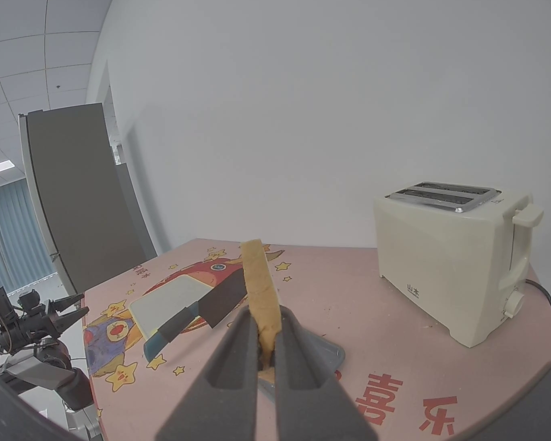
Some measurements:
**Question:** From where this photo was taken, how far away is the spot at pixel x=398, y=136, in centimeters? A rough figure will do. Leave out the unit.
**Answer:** 36

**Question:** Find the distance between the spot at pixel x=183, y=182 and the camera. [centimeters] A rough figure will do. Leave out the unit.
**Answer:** 90

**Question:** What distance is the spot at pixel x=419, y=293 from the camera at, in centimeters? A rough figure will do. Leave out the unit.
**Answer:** 25

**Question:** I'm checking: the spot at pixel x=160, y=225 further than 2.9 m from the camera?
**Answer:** no

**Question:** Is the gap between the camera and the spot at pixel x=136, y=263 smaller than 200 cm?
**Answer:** yes

